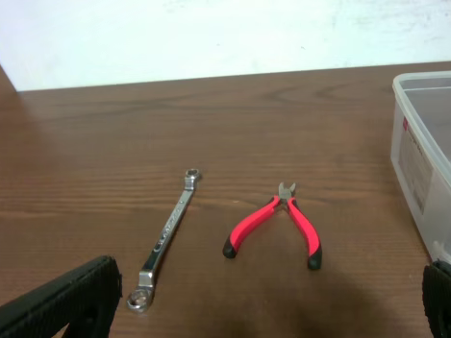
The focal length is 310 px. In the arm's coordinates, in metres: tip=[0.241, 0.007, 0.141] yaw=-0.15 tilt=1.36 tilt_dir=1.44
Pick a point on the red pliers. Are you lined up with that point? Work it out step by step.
Red pliers: at (284, 200)
Going straight down, the gripper lands: below the image
Gap right in the image ≈ 0.001 m
Gap up in the image ≈ 0.181 m
Image right, in the arm's axes = (cos(yaw), sin(yaw)) = (cos(-0.15), sin(-0.15)) = (0.989, -0.149)
Image up, in the arm's axes = (-sin(yaw), cos(yaw)) = (0.149, 0.989)
Move = gap right * image right + gap up * image up = 0.001 * (0.989, -0.149) + 0.181 * (0.149, 0.989) = (0.028, 0.179) m
Goal = tip + move = (0.241, 0.007) + (0.028, 0.179) = (0.269, 0.186) m
Length of the move = sqrt(0.028^2 + 0.179^2) = 0.181 m
Lined up (within 0.02 m)? 0.181 >= 0.02, so no
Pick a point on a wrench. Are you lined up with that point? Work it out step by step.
Wrench: at (140, 296)
Going straight down, the gripper lands: below the image
Gap right in the image ≈ -0.119 m
Gap up in the image ≈ 0.079 m
Image right, in the arm's axes = (cos(yaw), sin(yaw)) = (cos(-0.15), sin(-0.15)) = (0.989, -0.149)
Image up, in the arm's axes = (-sin(yaw), cos(yaw)) = (0.149, 0.989)
Move = gap right * image right + gap up * image up = -0.119 * (0.989, -0.149) + 0.079 * (0.149, 0.989) = (-0.106, 0.096) m
Goal = tip + move = (0.241, 0.007) + (-0.106, 0.096) = (0.135, 0.103) m
Length of the move = sqrt((-0.106)^2 + 0.096^2) = 0.143 m
Lined up (within 0.02 m)? 0.143 >= 0.02, so no
